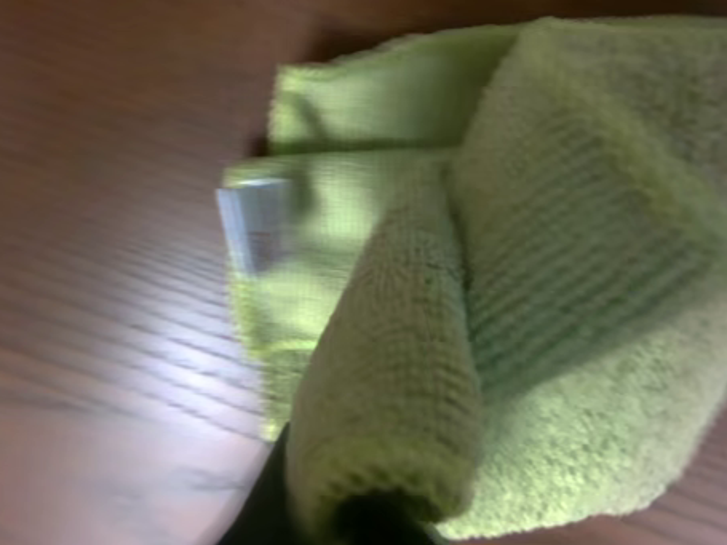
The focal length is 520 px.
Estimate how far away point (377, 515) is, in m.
0.062
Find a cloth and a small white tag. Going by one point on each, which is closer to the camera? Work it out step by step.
Cloth: pixel (553, 170), depth ~ 10.1 cm
Small white tag: pixel (254, 202), depth ~ 15.2 cm
Comparison: 10.1 < 15.2
Closer to the camera: cloth
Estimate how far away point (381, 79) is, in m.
0.142
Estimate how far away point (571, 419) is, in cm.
10.1
